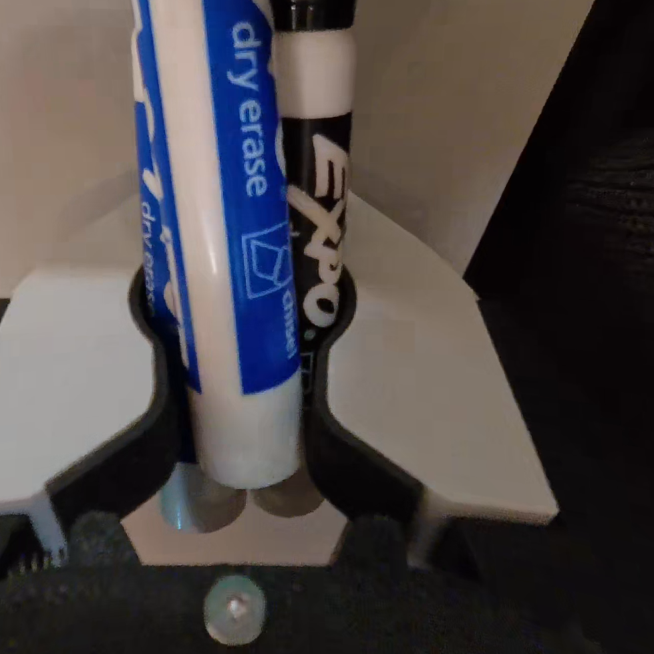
1. Depth of the point at column 644, row 286 from the viewer? In cm, please. Tell me briefly.
Roughly 17.8 cm from the viewpoint.
2. What is the depth value of the point at column 216, row 208? In cm, please. Tell me briefly.
6.4 cm.
3. Depth to the point at column 288, row 520, please. In cm, please. Tell me briefly.
It's 19.9 cm away.
4. Which of the point at column 624, row 119 and the point at column 214, row 445 is the camera farther from? Tell me briefly.
I think the point at column 624, row 119.
